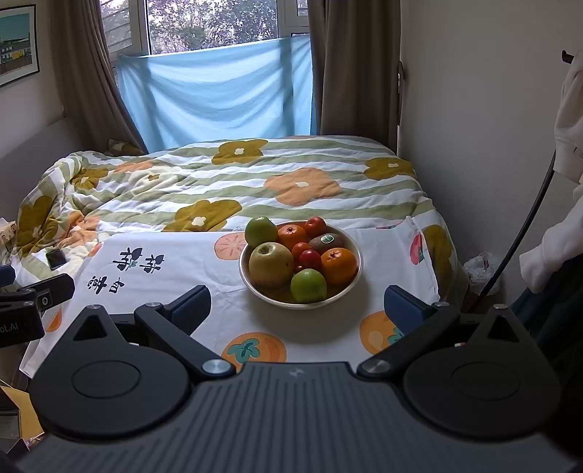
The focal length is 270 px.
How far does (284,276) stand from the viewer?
15.82 inches

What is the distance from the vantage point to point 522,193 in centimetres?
59.4

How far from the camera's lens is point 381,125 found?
152.6cm

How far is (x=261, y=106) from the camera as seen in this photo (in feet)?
5.310

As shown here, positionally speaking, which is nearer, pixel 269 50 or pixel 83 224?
pixel 83 224

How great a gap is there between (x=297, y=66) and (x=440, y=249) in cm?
136.3

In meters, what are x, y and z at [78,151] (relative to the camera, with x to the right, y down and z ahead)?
(-1.347, -0.445, 1.246)

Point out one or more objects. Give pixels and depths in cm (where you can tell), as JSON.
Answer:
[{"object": "blue sheet", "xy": [215, 91], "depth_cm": 153.0}, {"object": "white sleeve", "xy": [547, 254]}, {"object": "kiwi", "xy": [325, 241], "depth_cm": 45.4}, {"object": "dark cable", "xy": [521, 233]}, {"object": "green apple", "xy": [308, 286], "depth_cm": 37.5}, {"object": "orange", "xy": [338, 265], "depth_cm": 39.9}]

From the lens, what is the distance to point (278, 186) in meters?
1.043

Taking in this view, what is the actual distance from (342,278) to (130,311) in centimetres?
36.1

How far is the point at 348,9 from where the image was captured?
1092 millimetres

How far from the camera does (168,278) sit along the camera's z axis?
0.452 metres

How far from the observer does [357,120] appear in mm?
1533

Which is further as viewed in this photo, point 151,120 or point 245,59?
point 151,120

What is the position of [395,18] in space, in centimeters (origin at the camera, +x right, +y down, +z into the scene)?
(55.4, -113.3, 110.3)

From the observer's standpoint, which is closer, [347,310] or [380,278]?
[347,310]

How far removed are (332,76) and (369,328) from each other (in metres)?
1.397

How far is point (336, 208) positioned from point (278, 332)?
24.50 inches
